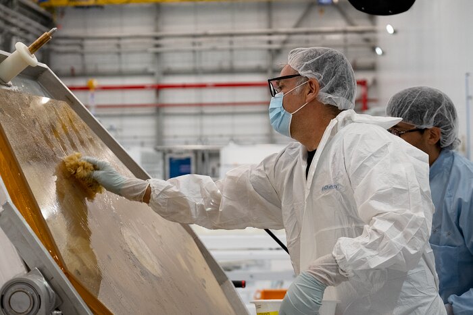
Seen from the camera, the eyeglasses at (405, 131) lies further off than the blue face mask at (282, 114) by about 0.52 m.
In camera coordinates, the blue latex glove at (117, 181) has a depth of 2.54 m.
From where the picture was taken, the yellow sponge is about 2.36 m away.
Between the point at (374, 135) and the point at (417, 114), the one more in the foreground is the point at (374, 135).
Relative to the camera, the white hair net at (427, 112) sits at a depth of 3.15 m.
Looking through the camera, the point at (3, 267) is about 1.89 m away.
